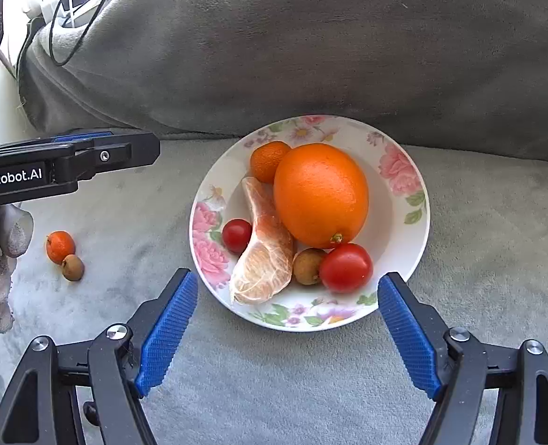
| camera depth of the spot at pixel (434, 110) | 197 mm. |
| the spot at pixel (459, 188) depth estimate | 207 mm. |
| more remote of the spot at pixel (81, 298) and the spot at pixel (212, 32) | The spot at pixel (81, 298). |
